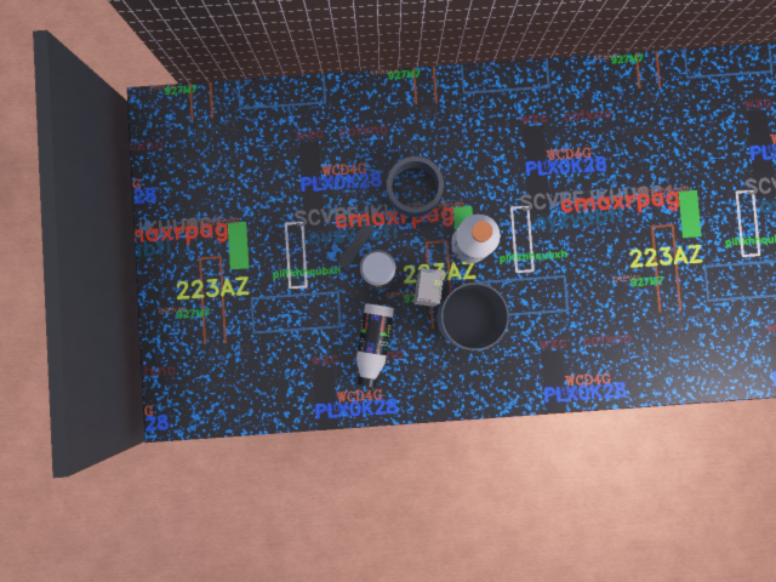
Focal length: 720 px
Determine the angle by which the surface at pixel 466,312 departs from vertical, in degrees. 90 degrees.
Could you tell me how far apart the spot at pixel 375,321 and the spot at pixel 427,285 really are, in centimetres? 13 centimetres.
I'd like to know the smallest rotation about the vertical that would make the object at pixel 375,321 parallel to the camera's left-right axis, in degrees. 81 degrees.
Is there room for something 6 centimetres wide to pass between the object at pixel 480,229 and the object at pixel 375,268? Yes.
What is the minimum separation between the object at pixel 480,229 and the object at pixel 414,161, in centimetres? 5 centimetres.
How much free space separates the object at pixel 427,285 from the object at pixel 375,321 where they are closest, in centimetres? 3 centimetres.
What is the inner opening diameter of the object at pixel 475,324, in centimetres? 10 centimetres.
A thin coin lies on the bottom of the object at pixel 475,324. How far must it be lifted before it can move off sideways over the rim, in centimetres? 11 centimetres.
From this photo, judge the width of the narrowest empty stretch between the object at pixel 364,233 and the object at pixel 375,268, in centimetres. 2 centimetres.
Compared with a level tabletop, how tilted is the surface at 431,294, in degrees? 0 degrees.
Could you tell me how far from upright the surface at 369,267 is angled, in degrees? 88 degrees.
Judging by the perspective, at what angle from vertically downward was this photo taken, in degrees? 3 degrees.
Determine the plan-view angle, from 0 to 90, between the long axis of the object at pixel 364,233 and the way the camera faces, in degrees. 34 degrees.
